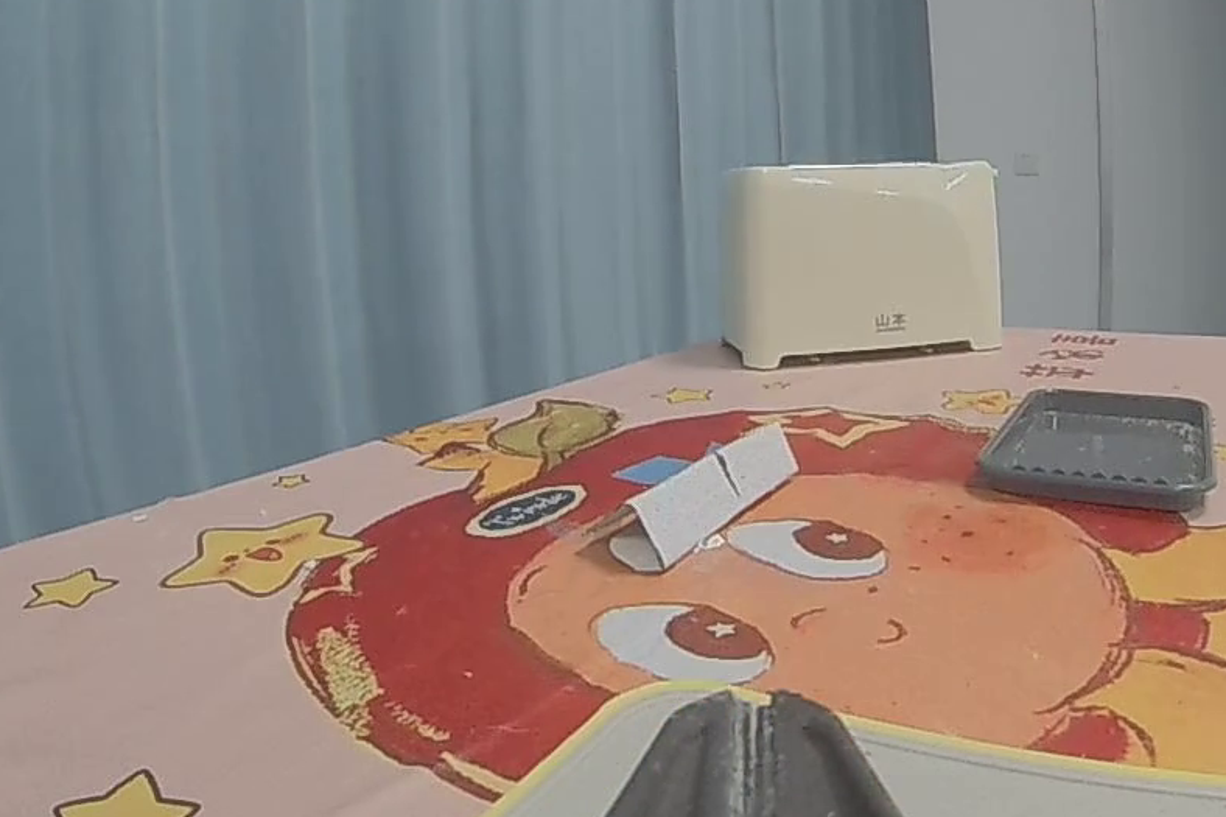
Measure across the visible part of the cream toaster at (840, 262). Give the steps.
Actual size: about 23.4 cm
Edge pixels: (723, 269), (998, 255)
Apparent size = sqrt((998 - 723)^2 + (269 - 255)^2) = 275 px
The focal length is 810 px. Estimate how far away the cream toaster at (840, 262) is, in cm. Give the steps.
Depth = focal length * actual size / apparent size = 810 * 23.4 / 275 = 68.9 cm
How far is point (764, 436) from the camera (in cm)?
37.5
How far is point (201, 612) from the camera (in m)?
0.252
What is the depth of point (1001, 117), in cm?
276.6
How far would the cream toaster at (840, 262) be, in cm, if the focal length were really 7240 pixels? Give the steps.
Depth = focal length * actual size / apparent size = 7240 * 23.4 / 275 = 616.1 cm
